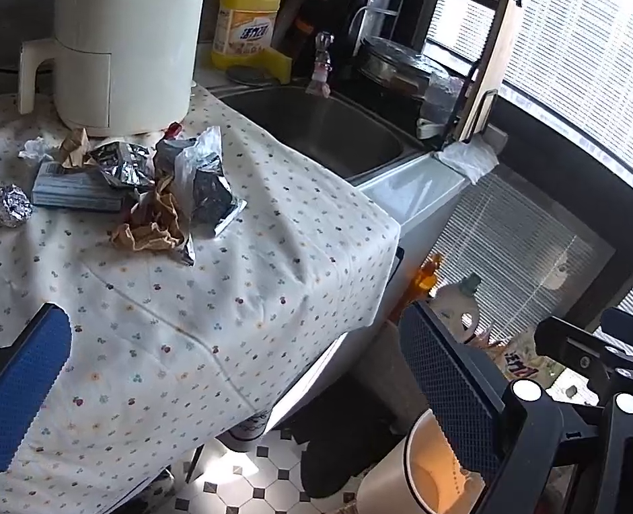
more distant of the spot at (x=564, y=113) / the spot at (x=272, y=224) = The spot at (x=564, y=113)
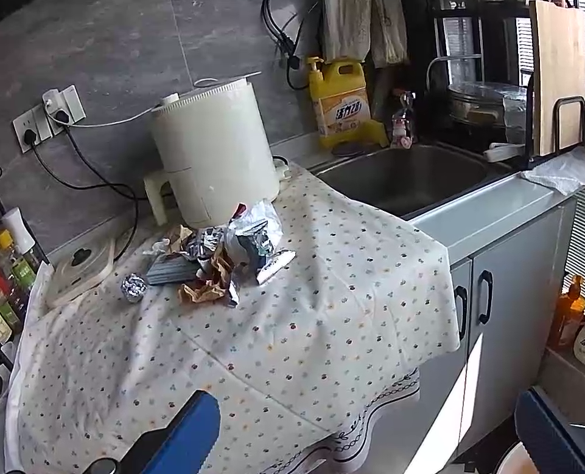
more distant of the spot at (x=557, y=381) / the spot at (x=236, y=282) = The spot at (x=557, y=381)
